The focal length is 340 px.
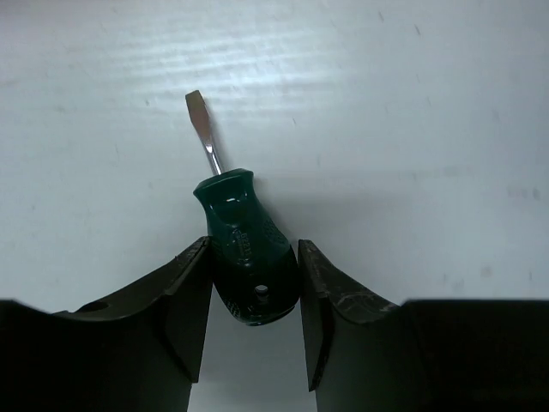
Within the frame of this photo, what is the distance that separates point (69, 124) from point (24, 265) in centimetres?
7.1

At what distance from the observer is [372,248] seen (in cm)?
15.9

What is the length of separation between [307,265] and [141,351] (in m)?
0.06

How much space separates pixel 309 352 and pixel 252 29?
0.13 m

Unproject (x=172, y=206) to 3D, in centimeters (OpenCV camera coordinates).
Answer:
(-4.4, -0.1, 15.4)

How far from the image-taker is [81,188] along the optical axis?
152 mm

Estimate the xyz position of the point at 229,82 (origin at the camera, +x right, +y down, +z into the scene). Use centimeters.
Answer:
(-1.7, -5.5, 14.5)

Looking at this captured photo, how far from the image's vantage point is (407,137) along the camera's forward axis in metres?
0.15

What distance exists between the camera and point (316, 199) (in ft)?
0.51

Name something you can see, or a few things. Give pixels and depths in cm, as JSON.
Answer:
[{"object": "stubby green-handled screwdriver", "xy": [240, 215], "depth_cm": 12.7}]

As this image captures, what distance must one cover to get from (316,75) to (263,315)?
102mm

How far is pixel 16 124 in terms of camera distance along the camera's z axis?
5.78 inches

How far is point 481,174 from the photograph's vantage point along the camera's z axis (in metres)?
0.15

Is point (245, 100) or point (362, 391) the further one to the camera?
point (245, 100)

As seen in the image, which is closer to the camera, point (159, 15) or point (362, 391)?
point (362, 391)

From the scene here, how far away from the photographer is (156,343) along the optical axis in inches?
3.09

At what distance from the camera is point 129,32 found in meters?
0.14

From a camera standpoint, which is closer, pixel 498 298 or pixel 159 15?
pixel 159 15
